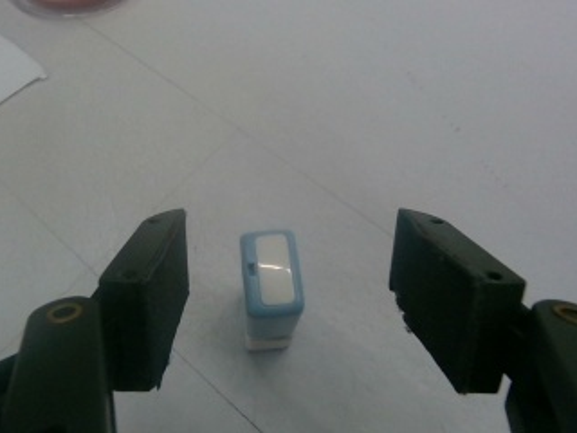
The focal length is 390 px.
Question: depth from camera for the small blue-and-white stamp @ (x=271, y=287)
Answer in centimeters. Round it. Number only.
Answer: 10

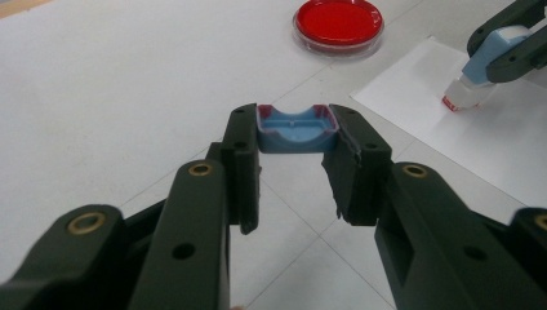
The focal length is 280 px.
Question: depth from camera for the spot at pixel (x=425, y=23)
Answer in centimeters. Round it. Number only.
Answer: 26

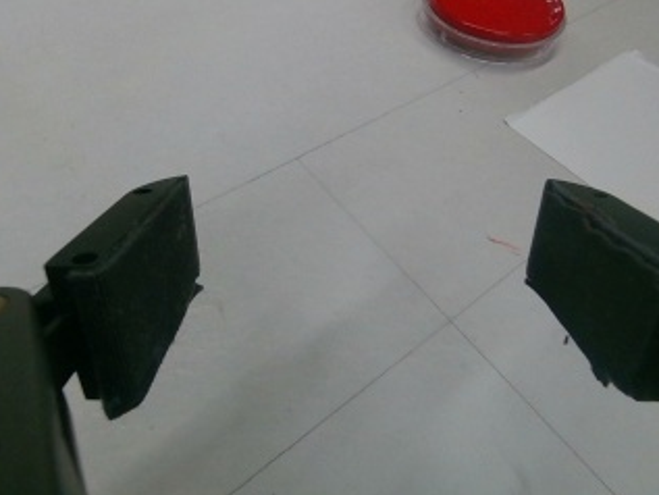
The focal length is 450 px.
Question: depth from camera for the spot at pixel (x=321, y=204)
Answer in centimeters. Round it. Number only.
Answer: 18

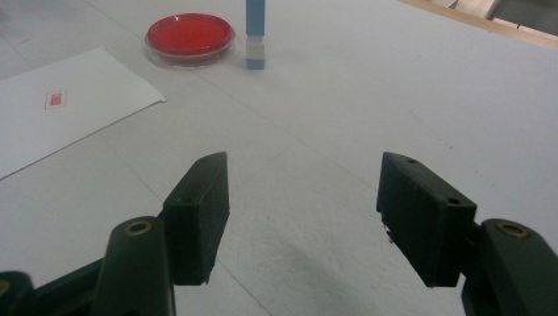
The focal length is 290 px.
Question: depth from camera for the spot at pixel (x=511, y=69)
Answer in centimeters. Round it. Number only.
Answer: 27

